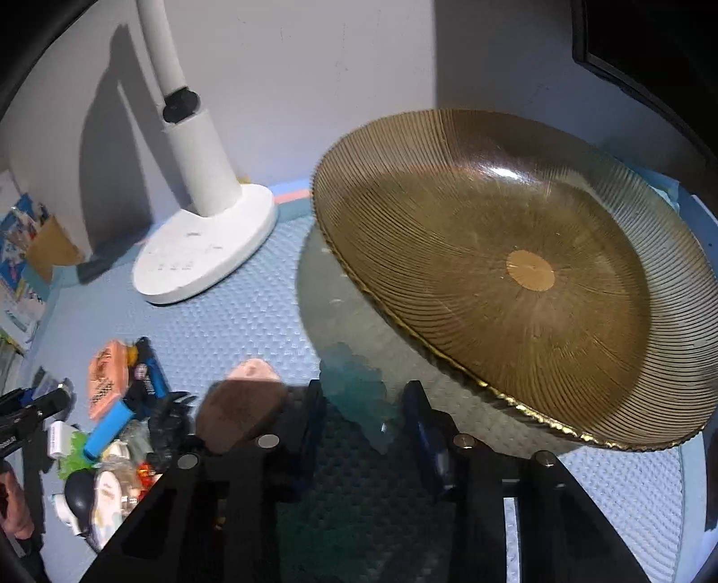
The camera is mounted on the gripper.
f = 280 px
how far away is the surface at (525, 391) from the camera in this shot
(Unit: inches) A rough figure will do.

4 in

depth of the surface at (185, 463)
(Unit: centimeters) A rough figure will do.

6 cm

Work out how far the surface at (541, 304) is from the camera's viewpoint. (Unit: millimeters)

146 mm

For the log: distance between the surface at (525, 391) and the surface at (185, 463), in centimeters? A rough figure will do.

14 cm

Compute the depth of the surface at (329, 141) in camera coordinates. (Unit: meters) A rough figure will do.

0.25 m

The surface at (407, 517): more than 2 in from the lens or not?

yes

